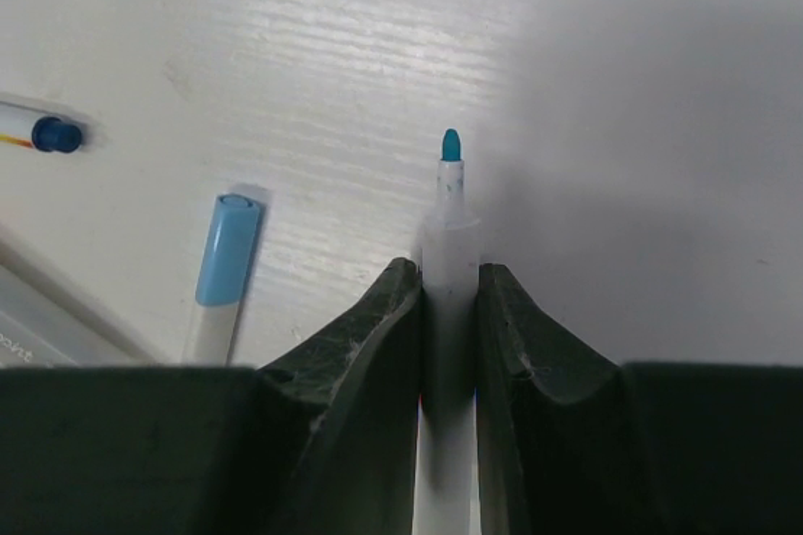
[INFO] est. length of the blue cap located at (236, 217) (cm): 3.3
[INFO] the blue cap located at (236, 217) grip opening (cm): 1.3
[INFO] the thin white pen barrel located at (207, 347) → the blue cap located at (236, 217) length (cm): 4.3
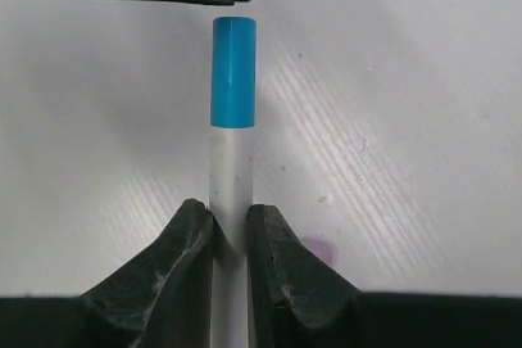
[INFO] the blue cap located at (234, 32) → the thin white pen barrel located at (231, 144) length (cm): 3.0
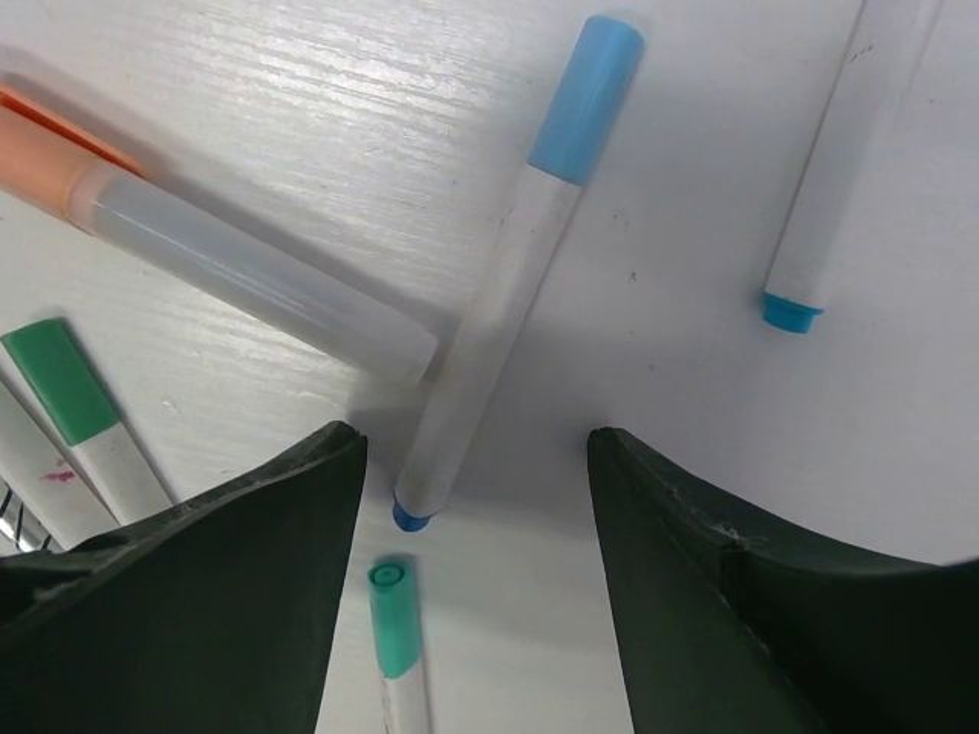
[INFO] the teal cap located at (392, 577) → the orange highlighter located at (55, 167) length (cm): 12.3
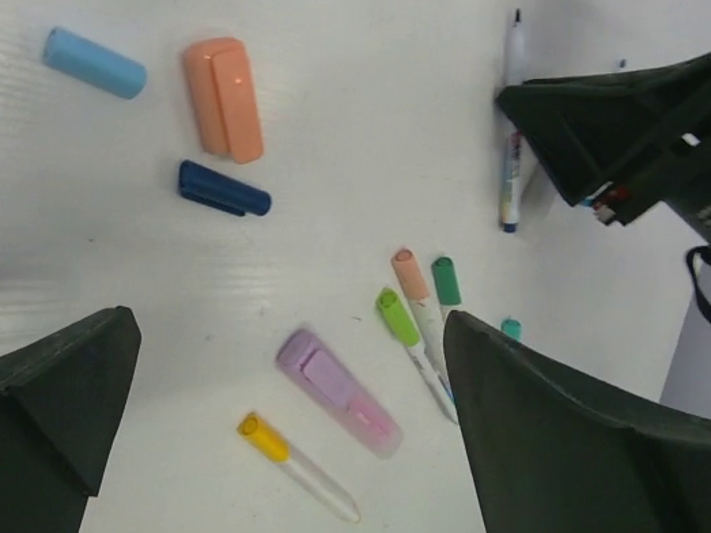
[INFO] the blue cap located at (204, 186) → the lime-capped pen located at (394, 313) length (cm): 14.0
